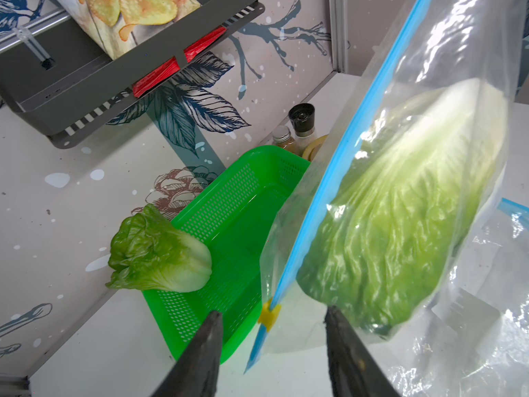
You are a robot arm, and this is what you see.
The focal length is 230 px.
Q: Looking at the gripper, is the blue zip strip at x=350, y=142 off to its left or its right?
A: right
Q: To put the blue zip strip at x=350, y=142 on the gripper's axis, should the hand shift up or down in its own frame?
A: up
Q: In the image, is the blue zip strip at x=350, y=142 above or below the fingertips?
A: above
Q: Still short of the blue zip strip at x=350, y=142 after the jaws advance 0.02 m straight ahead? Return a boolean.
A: true
